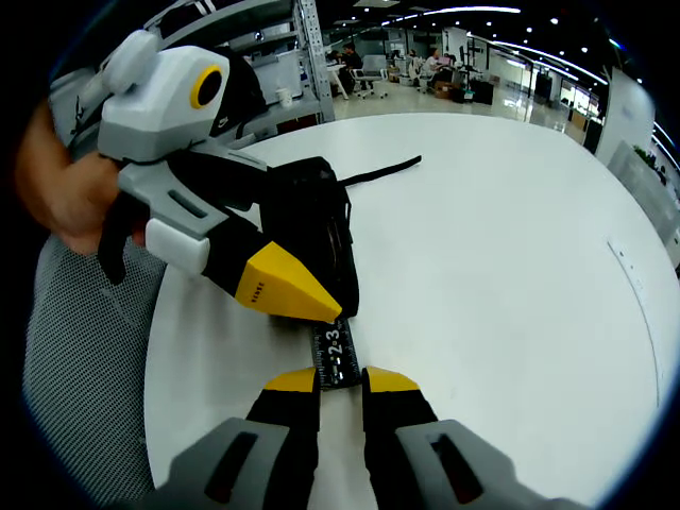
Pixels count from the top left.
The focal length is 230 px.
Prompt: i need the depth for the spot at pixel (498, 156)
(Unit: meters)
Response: ~0.272 meters

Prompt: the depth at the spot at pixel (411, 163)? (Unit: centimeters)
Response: ~25.1 centimeters

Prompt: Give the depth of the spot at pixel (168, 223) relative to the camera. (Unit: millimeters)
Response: ~70 millimeters

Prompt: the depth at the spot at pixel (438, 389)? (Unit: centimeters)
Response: ~11.1 centimeters

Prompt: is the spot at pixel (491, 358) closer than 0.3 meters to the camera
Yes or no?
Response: Yes

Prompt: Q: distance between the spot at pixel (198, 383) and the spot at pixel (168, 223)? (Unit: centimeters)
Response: ~12.7 centimeters

